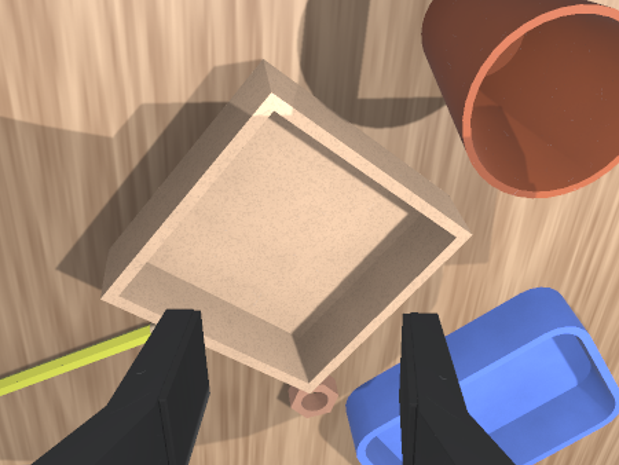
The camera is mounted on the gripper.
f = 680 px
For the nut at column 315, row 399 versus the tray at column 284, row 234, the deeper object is the nut.
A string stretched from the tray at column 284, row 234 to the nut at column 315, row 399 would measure 12.6 centimeters.
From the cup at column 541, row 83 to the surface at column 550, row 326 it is 15.3 centimeters.
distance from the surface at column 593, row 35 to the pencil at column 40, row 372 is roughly 31.9 centimeters
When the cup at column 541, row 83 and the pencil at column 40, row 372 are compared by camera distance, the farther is the pencil.
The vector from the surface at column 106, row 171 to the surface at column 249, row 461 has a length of 23.0 centimeters.
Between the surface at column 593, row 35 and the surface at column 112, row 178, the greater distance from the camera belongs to the surface at column 112, row 178.
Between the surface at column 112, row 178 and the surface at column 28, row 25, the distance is 7.7 centimeters.
